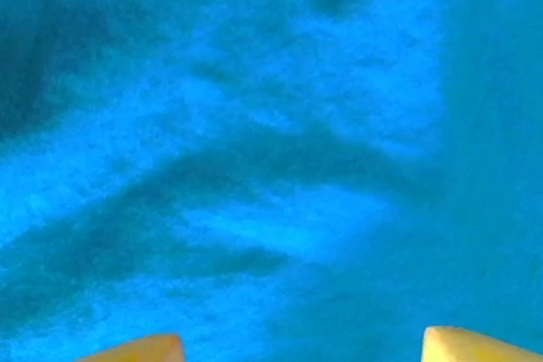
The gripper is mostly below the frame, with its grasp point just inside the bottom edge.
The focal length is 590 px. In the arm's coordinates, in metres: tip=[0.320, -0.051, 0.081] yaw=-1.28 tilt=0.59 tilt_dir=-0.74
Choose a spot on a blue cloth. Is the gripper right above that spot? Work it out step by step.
Blue cloth: at (303, 85)
Spot straight below the gripper: (177, 248)
Gap right in the picture ~ 0.036 m
Gap up in the picture ~ 0.040 m
Picture right, in the arm's axes = (cos(yaw), sin(yaw)) = (cos(-1.28), sin(-1.28)) = (0.287, -0.958)
Picture up, in the arm's axes = (-sin(yaw), cos(yaw)) = (0.958, 0.287)
Move = gap right * picture right + gap up * picture up = 0.036 * (0.287, -0.958) + 0.040 * (0.958, 0.287) = (0.049, -0.023) m
New position = tip + move = (0.320, -0.051) + (0.049, -0.023) = (0.369, -0.074) m
Distance to move = sqrt(0.049**2 + (-0.023)**2) = 0.054 m
Lined up (within 0.02 m)? 0.054 >= 0.02, so no
